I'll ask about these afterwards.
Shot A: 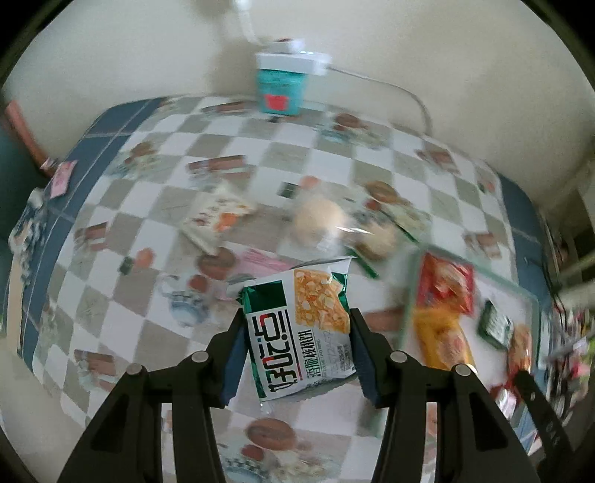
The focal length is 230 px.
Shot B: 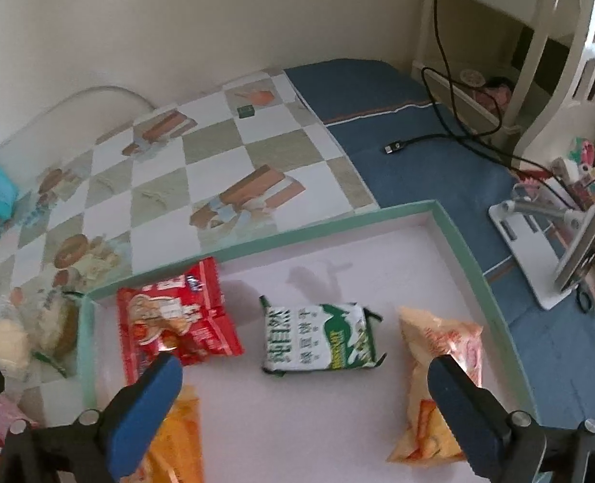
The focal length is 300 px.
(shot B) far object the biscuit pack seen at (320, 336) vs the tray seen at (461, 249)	the tray
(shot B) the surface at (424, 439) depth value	121 mm
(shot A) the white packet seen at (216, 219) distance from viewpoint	251 mm
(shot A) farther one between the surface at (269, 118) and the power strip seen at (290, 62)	the surface at (269, 118)
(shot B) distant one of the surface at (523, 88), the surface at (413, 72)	the surface at (413, 72)
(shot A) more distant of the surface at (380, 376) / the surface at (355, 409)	the surface at (355, 409)
